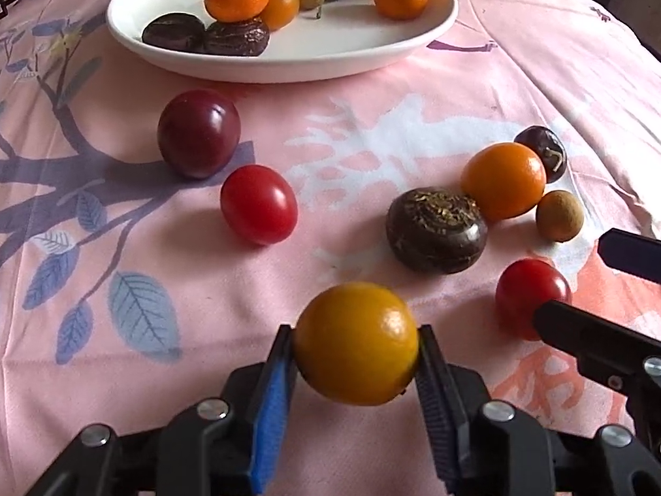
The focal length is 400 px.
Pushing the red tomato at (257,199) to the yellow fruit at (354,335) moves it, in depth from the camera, closer
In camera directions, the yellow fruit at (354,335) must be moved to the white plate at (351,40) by 0.1 inches left, 6.1 inches up and 5.9 inches forward.
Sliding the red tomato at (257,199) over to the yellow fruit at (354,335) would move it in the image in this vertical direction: down.
